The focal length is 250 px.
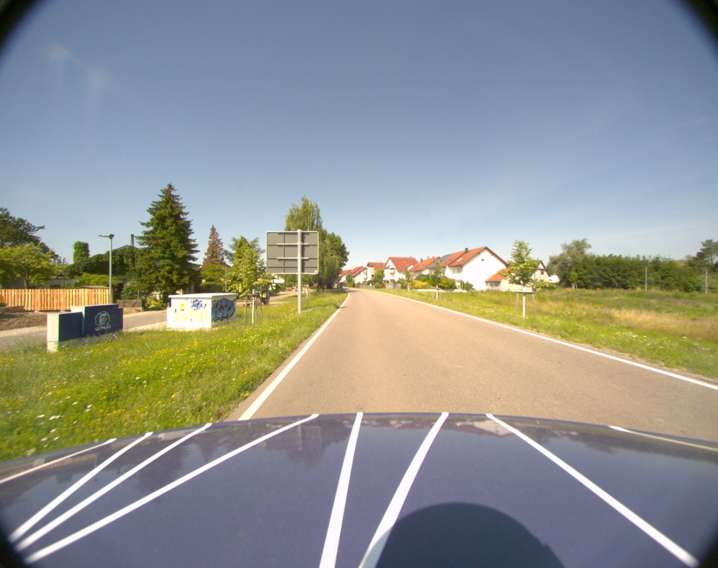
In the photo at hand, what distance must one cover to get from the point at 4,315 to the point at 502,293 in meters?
57.6

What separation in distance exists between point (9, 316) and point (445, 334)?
27.4m

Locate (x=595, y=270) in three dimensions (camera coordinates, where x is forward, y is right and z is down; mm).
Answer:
(60218, 56128, -3897)

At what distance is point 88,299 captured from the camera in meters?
22.6

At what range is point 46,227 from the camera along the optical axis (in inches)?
1611

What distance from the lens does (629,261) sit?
57277 millimetres

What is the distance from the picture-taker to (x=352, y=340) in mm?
7672

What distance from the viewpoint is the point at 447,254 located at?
7565 centimetres

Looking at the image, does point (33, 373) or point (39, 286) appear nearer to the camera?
point (33, 373)

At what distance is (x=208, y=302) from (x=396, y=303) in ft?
43.6

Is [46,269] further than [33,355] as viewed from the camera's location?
Yes

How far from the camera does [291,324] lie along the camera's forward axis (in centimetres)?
983

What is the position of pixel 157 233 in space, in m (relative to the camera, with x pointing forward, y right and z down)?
(27.19, -21.92, -5.74)

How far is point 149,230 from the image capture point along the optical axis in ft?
89.2

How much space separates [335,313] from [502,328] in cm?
888

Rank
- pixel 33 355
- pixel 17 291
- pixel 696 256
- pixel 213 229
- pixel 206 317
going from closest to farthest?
pixel 33 355 → pixel 206 317 → pixel 17 291 → pixel 213 229 → pixel 696 256

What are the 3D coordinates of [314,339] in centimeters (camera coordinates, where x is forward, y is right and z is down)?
(789, -144, 164)

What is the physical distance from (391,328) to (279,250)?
850 cm

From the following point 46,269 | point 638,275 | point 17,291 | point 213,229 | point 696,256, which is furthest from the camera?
point 696,256

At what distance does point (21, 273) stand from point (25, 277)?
597 mm

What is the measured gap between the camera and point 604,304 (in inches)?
1346

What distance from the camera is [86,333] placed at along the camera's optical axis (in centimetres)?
979

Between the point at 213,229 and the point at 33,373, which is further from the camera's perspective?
the point at 213,229
